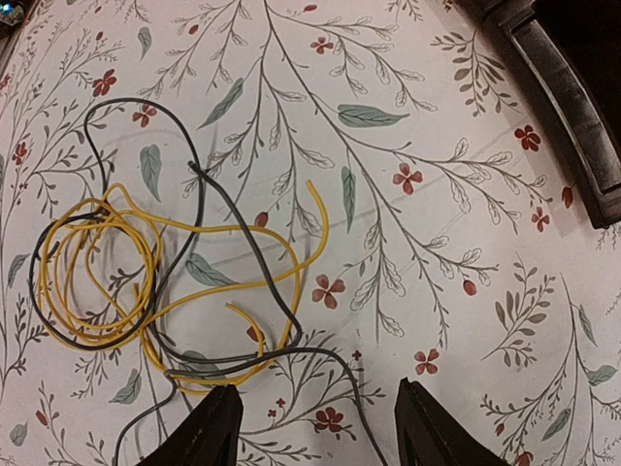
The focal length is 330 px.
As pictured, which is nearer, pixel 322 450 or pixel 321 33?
pixel 322 450

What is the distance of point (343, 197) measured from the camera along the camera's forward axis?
0.146 metres

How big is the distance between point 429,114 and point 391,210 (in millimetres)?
56

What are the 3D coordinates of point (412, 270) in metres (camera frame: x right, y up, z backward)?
(0.044, -0.017, -0.139)

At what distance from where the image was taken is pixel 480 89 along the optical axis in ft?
0.511

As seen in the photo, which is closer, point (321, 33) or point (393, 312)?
point (393, 312)

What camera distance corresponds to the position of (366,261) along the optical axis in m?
0.140

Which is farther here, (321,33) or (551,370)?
(321,33)

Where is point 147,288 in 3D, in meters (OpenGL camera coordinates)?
(-0.073, -0.026, -0.134)

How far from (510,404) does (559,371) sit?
0.033 metres

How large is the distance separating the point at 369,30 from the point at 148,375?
0.214m

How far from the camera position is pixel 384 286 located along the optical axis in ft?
0.454

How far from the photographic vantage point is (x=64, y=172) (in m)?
0.152

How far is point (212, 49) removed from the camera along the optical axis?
0.163 m

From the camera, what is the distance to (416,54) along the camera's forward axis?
0.160m

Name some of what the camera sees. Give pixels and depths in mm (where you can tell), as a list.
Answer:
- table [466, 117]: 153 mm
- yellow cable [149, 276]
- dark cable [260, 260]

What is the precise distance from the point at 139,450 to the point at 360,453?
0.357 feet

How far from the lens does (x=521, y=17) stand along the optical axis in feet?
0.383
